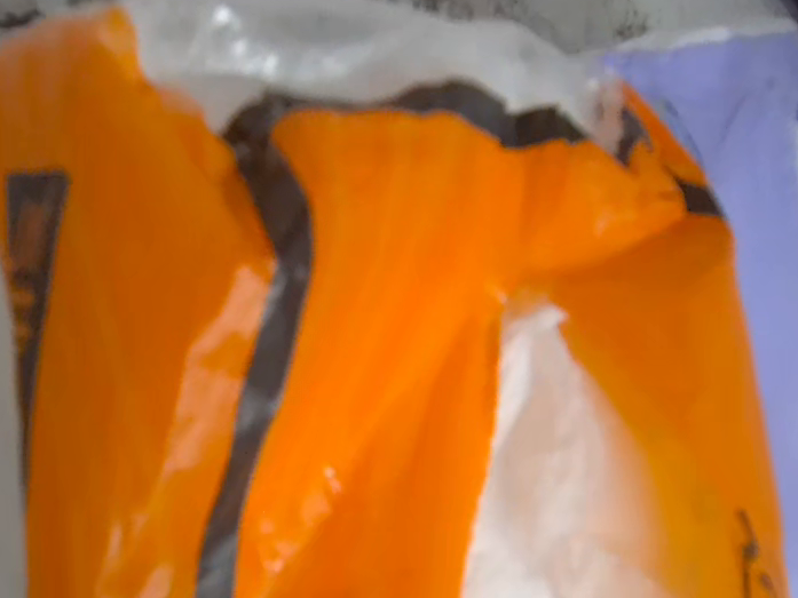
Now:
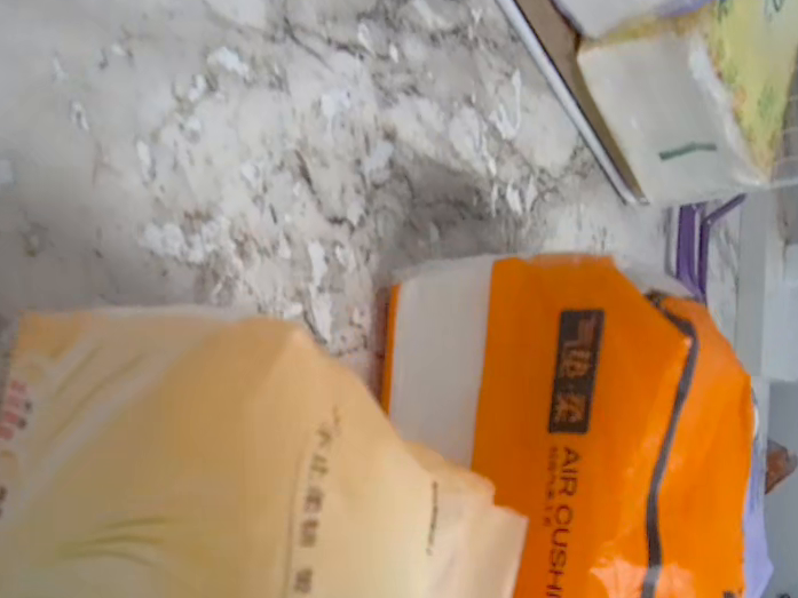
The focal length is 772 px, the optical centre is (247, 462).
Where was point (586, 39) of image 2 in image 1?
out of view
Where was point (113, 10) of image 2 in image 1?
out of view
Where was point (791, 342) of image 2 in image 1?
out of view
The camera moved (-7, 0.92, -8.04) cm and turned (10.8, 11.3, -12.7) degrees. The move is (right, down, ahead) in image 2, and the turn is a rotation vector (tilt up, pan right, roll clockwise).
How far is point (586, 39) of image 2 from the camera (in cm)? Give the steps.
Same point in image 1: out of view, so can't triangulate
Depth by eye ~ 26.2 cm
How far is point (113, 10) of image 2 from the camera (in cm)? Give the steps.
Same point in image 1: out of view, so can't triangulate
Depth by eye ~ 14.3 cm
